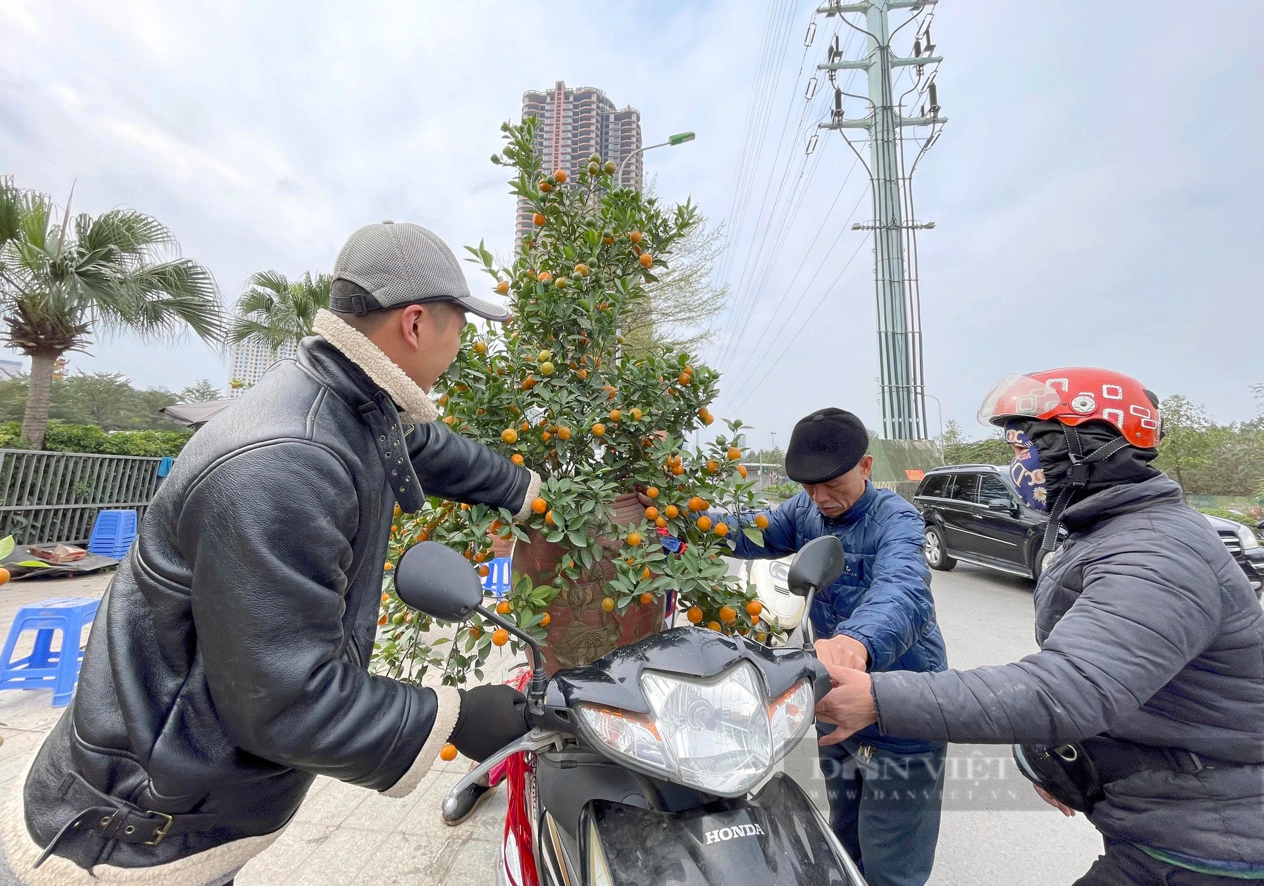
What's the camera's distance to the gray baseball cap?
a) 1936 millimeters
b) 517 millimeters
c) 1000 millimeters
c
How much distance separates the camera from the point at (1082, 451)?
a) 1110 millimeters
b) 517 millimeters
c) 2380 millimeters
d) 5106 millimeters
a
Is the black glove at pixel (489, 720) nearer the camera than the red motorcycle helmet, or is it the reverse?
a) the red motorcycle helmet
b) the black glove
b
